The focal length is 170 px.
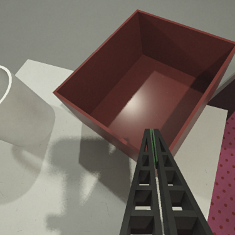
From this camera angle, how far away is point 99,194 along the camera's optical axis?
224 mm

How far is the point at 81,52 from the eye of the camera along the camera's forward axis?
0.340 m

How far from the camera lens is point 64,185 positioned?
239mm

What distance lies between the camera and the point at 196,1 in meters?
0.336

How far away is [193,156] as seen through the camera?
21.5 centimetres

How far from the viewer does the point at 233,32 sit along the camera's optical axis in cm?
28.2

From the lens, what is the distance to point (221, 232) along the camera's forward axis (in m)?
0.880

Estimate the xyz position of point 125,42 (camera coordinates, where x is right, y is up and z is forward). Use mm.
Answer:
(12, 108, 245)

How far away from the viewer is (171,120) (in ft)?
0.782

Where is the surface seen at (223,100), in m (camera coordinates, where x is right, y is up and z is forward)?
(0.430, 0.068, 0.656)

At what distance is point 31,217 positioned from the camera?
9.14 inches

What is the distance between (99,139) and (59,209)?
0.318 ft

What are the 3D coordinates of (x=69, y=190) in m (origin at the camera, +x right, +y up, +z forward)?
(-0.059, -0.092, 0.235)
